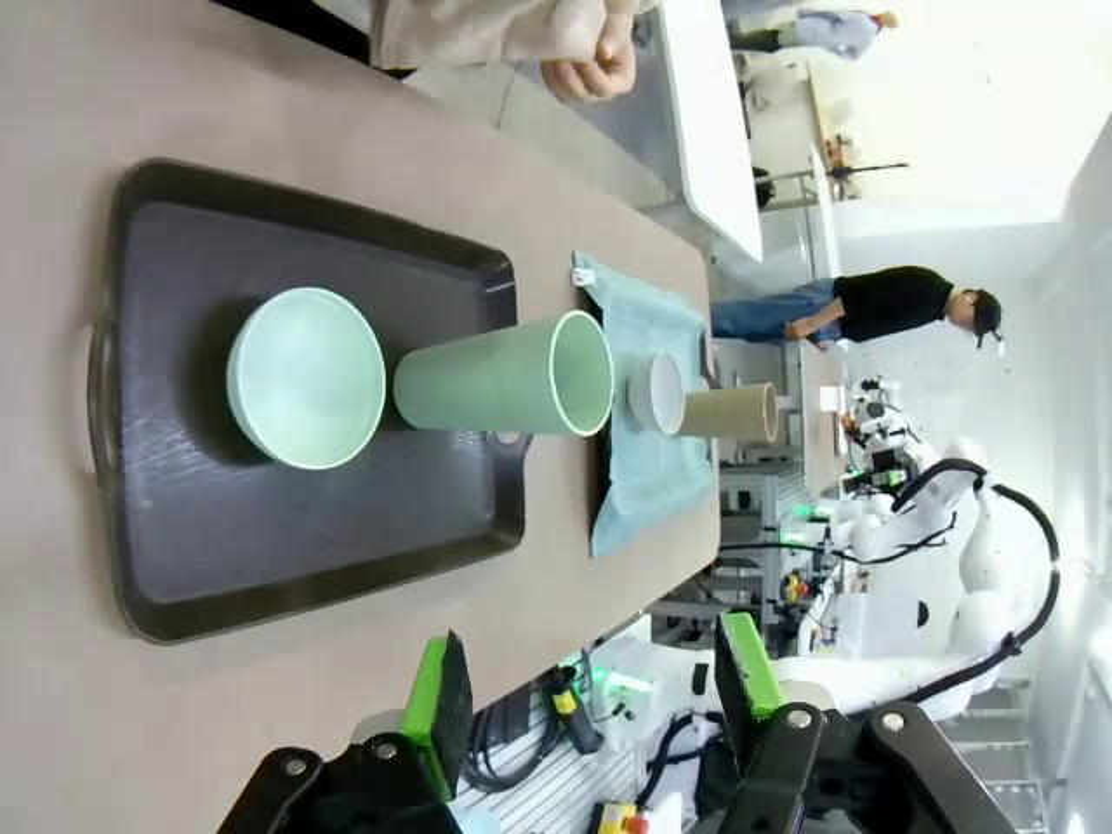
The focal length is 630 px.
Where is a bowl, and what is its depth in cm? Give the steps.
Location: (654, 390)
Edges: (655, 353), (655, 430)
Size in the image = 430 - 353 = 77 px
Real size: about 10.6 cm
Depth = focal length * real size / size in the image = 630 * 10.6 / 77 = 86.7 cm
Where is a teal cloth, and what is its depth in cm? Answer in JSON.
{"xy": [662, 476], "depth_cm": 93.0}
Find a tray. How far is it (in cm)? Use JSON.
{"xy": [230, 539], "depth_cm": 36.9}
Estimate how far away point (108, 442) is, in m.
0.297
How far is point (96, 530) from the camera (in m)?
0.294
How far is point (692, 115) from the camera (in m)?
1.220
